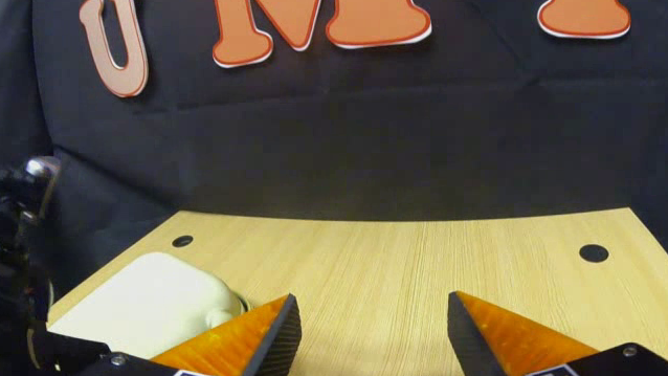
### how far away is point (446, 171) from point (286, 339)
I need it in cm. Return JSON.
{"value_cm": 46.5}

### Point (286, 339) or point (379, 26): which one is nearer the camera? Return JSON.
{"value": "point (286, 339)"}

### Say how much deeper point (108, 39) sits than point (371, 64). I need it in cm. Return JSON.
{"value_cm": 9.4}

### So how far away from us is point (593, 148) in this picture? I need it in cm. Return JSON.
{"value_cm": 42.4}

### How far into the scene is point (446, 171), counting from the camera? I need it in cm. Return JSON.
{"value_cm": 53.3}

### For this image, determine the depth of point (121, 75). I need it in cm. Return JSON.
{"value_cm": 58.0}

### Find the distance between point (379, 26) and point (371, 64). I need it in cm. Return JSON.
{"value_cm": 6.4}

